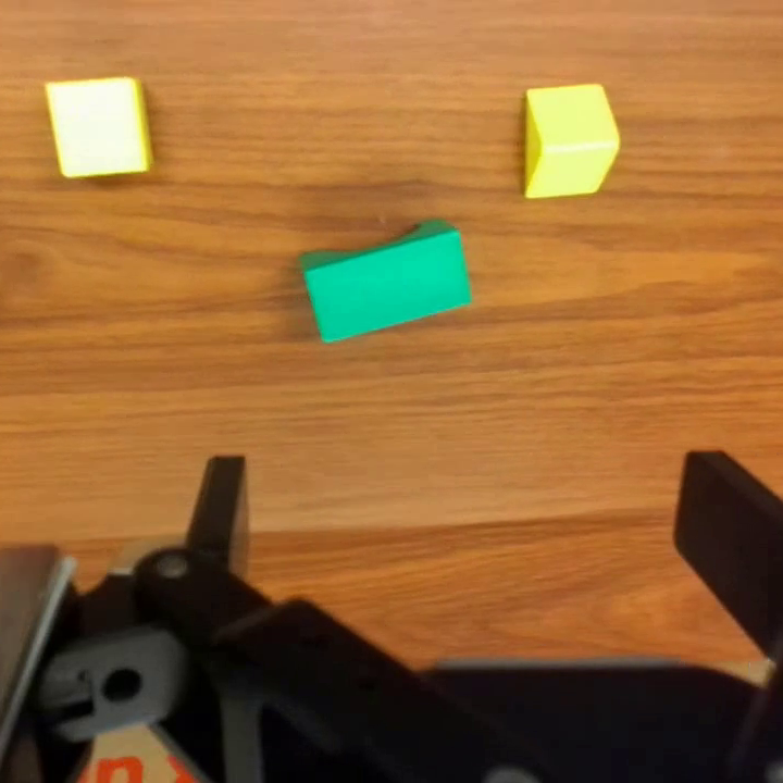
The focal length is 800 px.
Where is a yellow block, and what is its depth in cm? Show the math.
Pixel: (572, 132)
Edge pixels: (572, 86), (572, 195)
Span in the image = 195 − 86 = 109 px
Actual span ≈ 3.9 cm
Depth = focal length × actual span ÷ span in the image = 800 × 3.9 ÷ 109 = 28.6 cm
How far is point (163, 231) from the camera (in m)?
0.31
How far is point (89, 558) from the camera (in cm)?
35.9
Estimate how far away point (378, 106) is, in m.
0.30
